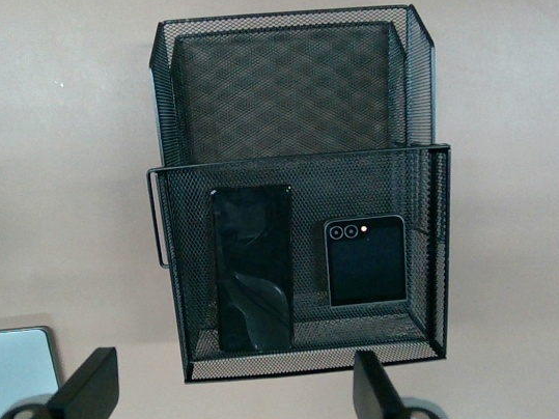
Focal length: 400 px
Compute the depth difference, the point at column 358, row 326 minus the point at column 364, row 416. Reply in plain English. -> 12.1 in more distance.
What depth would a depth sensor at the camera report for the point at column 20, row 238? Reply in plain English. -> Roughly 18.9 in.
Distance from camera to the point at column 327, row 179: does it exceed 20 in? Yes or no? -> no
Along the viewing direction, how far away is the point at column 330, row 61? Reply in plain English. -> 18.2 in or so.
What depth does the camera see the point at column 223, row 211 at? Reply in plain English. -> It's 13.7 in away.
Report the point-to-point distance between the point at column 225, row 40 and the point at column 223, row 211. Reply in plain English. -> About 8.5 in.
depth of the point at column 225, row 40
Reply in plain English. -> Its depth is about 17.7 in.
